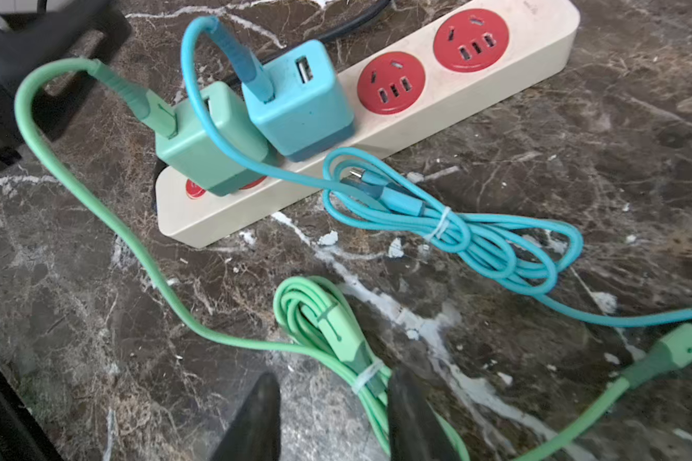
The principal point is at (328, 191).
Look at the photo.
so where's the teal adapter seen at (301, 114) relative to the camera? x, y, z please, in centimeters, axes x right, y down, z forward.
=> [-1.4, -3.0, 15.3]
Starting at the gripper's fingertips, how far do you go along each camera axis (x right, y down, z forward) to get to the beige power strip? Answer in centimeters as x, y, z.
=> [10.3, -13.2, 7.9]
